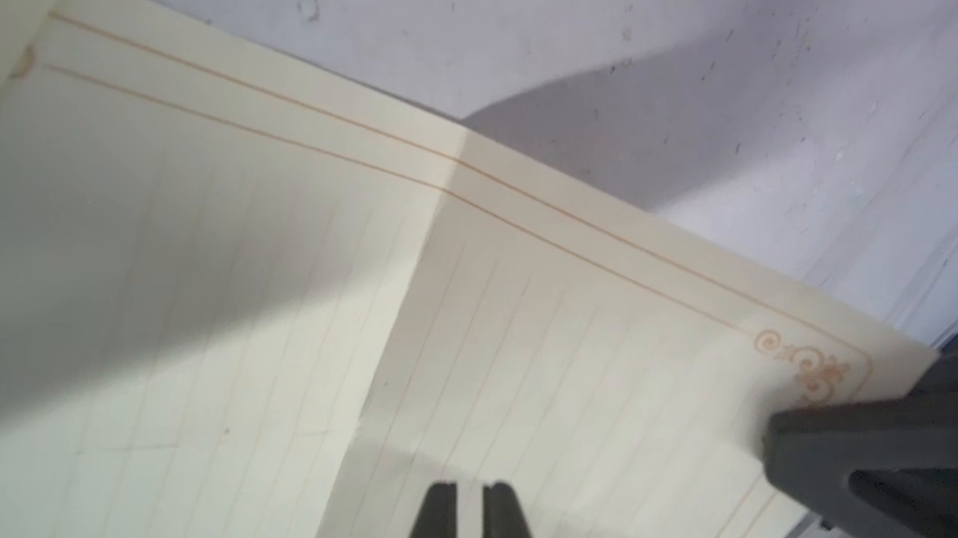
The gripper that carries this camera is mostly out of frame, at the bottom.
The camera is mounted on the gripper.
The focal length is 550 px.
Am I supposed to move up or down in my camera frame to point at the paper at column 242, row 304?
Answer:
up
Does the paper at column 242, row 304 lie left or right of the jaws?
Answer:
left
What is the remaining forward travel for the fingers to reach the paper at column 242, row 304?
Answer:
about 1.0 inches
